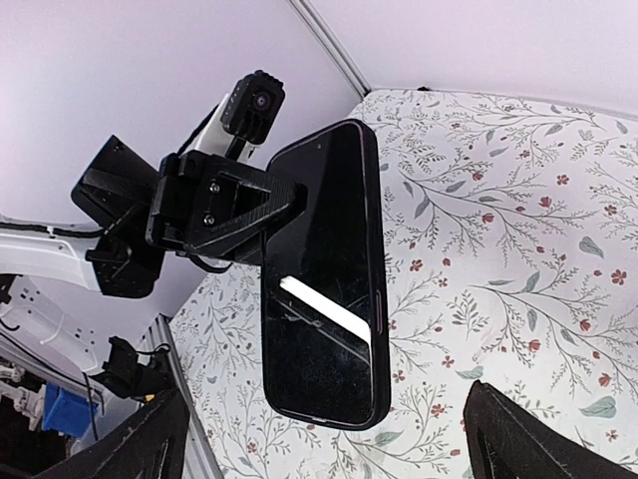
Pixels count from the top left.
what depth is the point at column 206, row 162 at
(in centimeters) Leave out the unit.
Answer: 21.3
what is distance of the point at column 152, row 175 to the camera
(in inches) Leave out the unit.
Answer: 10.3
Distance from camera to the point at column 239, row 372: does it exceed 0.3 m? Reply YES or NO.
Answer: YES
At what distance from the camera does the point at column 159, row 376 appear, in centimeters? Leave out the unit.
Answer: 53.3
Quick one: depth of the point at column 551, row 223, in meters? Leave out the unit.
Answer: 0.315
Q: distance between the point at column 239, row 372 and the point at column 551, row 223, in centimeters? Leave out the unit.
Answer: 45.8
